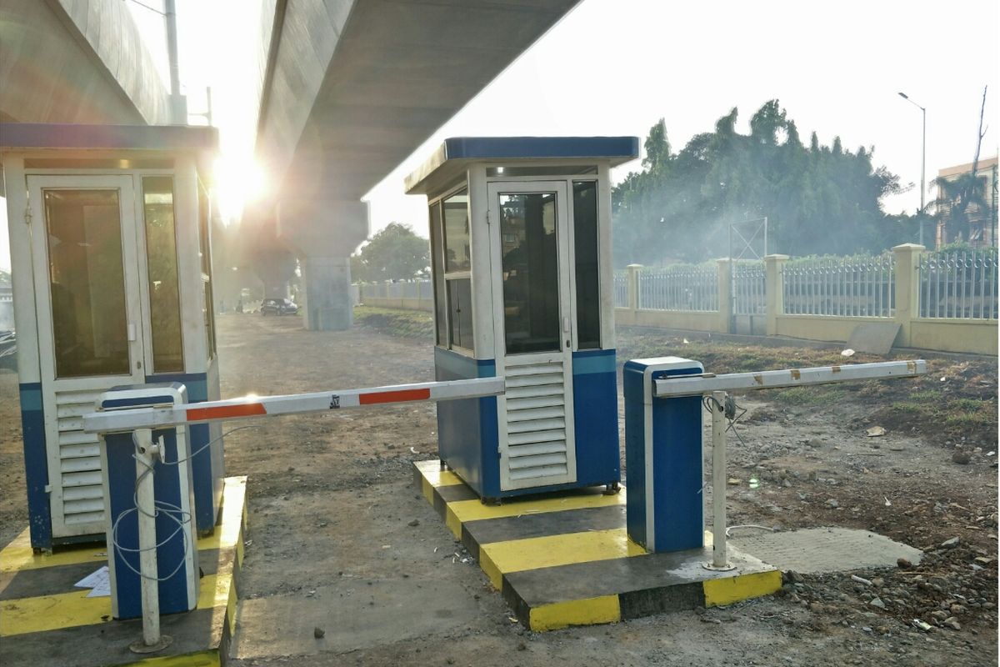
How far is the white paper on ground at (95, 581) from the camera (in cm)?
403.5
